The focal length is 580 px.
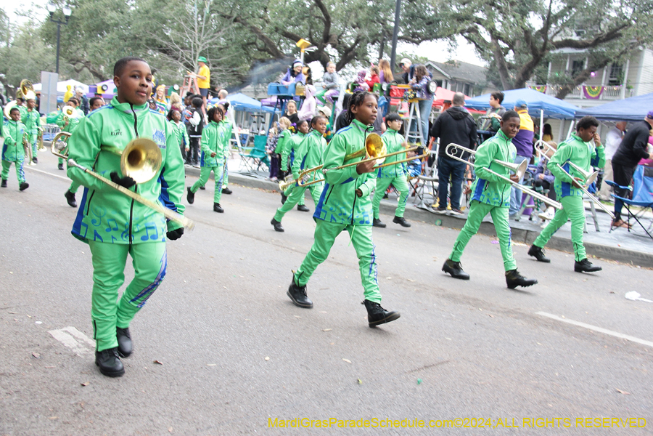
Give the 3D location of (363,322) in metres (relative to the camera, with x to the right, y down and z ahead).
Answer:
(0.32, 0.89, 4.93)

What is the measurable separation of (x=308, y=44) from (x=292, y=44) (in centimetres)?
1304

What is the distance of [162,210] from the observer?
3.32 m

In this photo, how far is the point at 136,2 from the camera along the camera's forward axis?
30.8m

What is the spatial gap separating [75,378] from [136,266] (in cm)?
75

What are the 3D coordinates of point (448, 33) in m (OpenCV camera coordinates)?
(5.31, -7.99, 25.11)

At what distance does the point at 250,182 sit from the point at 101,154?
41.0ft

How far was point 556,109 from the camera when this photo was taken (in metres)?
14.8

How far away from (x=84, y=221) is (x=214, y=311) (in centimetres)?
172

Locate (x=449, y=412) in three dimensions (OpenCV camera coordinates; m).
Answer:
(0.72, 1.13, 3.37)

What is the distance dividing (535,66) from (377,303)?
24.4 meters

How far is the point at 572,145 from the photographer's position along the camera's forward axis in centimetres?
755

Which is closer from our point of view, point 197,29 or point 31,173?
point 31,173

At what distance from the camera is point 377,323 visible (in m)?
4.66

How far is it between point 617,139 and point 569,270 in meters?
6.76

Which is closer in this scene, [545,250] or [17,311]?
[17,311]

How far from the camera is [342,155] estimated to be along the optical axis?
4.71m

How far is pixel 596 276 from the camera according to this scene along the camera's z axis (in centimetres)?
765

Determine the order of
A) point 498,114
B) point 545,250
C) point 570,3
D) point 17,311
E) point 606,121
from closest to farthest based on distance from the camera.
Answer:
point 17,311
point 545,250
point 498,114
point 606,121
point 570,3

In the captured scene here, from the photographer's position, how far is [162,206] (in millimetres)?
3637

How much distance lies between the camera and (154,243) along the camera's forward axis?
11.4 feet

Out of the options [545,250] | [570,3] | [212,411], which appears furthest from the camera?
[570,3]

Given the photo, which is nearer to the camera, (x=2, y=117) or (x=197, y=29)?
(x=2, y=117)
